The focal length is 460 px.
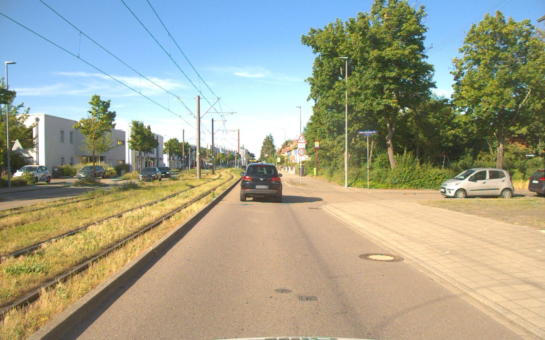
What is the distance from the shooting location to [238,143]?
78.6 metres

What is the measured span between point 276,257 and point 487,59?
27.4 meters

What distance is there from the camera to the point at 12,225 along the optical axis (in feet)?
39.1

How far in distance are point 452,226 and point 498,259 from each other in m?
3.53

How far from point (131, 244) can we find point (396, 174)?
2505cm

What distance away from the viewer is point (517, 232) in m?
9.45

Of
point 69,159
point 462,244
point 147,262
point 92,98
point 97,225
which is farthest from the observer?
point 69,159

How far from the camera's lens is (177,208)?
52.2ft

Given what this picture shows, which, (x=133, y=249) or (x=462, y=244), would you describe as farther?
(x=462, y=244)

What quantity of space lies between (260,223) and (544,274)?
7.47m

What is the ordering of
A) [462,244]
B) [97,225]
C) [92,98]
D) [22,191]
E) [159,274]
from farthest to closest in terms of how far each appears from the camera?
[92,98], [22,191], [97,225], [462,244], [159,274]

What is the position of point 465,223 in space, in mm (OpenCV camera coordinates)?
(4587, 1314, 11143)

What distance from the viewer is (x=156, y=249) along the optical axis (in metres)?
7.84

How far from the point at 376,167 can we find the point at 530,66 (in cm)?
1180

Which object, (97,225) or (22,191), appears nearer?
(97,225)

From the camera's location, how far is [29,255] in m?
7.63

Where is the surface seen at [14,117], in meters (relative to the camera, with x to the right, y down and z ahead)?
(-19.36, -3.53, 33.81)

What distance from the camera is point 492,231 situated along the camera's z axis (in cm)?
979

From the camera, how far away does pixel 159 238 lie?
948 cm

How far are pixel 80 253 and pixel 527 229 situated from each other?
28.9 ft

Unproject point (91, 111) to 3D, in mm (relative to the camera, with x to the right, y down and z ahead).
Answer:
(-15634, -4457, 38627)

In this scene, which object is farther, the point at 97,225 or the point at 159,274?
the point at 97,225

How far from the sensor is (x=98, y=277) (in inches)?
245
